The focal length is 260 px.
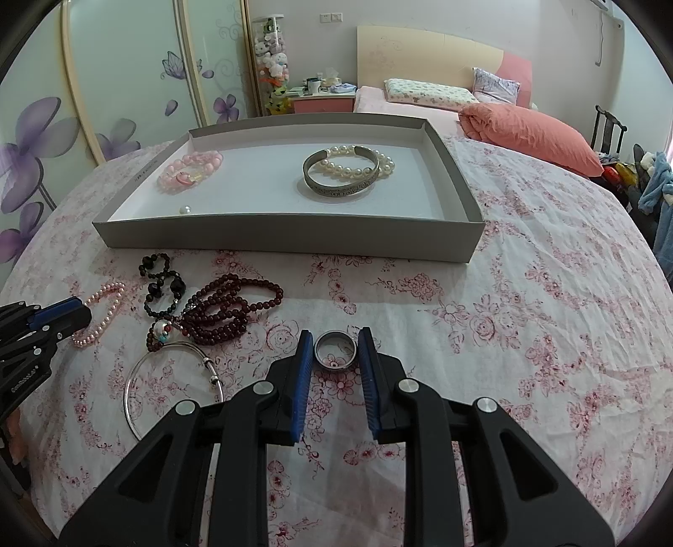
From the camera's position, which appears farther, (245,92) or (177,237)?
(245,92)

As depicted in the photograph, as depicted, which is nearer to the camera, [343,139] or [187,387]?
[187,387]

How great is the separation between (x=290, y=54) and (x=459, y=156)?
2108 mm

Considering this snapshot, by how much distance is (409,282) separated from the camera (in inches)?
5.90

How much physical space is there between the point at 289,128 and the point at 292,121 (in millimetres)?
10

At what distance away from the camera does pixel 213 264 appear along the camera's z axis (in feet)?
0.544

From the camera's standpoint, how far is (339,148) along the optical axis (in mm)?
249

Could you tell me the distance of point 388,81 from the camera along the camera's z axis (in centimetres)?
147.8

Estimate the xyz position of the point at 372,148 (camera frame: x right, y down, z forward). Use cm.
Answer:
(4.1, -13.9, 26.5)

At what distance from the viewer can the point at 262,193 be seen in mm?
215

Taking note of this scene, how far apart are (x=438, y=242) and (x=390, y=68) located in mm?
2074

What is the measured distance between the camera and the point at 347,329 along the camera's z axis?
133 millimetres

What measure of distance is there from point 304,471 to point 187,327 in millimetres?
99

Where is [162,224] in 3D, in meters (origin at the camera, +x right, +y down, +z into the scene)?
(-0.123, -0.035, 0.153)

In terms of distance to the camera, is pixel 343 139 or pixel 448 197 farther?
pixel 343 139

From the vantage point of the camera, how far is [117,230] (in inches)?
6.37

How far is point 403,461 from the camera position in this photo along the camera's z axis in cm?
8.9

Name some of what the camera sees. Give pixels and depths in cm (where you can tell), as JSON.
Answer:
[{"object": "orange quilt", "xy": [529, 131], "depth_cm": 73.1}, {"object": "nightstand", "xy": [323, 98], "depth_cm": 154.0}, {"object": "silver ring", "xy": [335, 355]}, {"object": "pink pearl bracelet", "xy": [99, 312]}, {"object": "white pearl bracelet", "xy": [358, 164]}, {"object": "silver cuff", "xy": [339, 178], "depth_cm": 21.9}]
